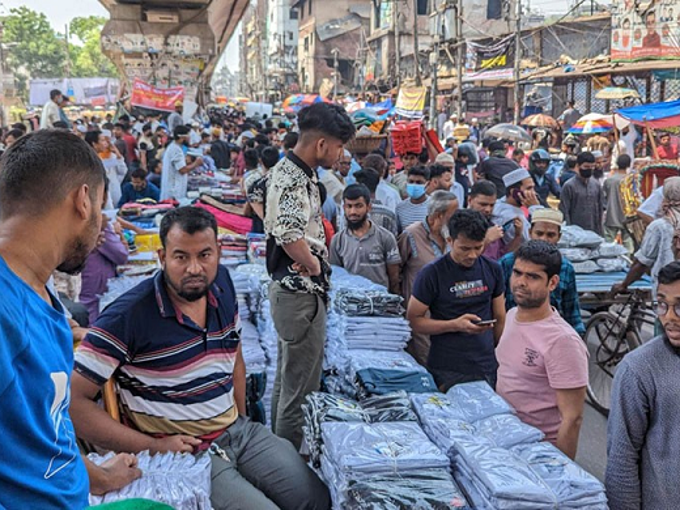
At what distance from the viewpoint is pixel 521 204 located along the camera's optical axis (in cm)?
653

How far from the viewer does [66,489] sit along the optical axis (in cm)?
169

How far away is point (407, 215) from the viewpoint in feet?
23.6

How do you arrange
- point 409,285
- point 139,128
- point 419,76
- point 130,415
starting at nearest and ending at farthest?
point 130,415, point 409,285, point 139,128, point 419,76

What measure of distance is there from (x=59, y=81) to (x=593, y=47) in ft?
120

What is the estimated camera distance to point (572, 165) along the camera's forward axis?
1132cm

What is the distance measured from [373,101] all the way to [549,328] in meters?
36.4

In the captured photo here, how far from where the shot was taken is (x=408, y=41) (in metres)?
46.0

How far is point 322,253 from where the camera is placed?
4.07 m

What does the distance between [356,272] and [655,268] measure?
252 centimetres

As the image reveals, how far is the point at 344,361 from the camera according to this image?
4.08m

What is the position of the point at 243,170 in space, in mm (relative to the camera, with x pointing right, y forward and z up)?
(-1586, 11631, 1390)

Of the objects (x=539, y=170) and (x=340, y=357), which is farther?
(x=539, y=170)

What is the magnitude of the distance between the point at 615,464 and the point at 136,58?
2187 centimetres

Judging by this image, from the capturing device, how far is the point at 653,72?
19475 millimetres

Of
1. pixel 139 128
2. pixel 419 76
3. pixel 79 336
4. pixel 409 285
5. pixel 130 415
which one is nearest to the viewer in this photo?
pixel 130 415

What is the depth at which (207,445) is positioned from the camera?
2.96 meters

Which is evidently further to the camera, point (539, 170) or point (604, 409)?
point (539, 170)

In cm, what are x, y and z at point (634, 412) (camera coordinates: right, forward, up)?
(115, 277, -61)

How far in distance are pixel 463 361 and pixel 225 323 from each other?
1760mm

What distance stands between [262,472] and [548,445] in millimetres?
1188

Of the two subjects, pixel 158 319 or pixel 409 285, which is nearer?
pixel 158 319

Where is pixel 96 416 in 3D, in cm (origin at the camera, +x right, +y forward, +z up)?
(-95, 274, -63)
